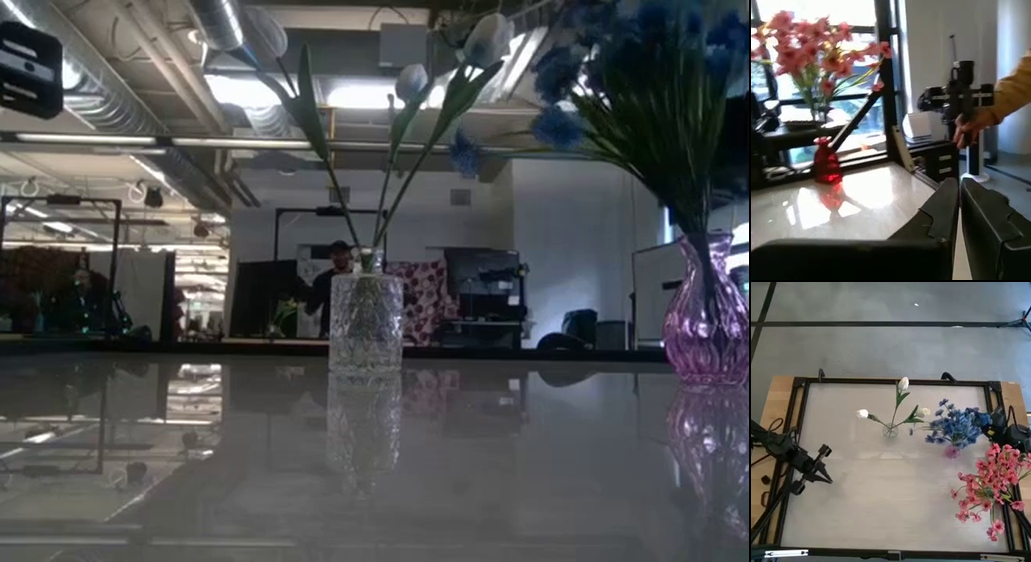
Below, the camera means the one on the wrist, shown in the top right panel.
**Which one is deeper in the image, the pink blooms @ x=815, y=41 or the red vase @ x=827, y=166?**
the red vase

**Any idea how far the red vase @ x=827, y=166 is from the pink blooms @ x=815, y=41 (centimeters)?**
31.7 cm

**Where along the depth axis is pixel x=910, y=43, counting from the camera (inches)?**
119.6 in

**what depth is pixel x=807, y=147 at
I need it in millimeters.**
1035 mm

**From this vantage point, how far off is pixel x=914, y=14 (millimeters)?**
2958 mm

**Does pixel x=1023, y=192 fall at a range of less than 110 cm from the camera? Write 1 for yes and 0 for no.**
0

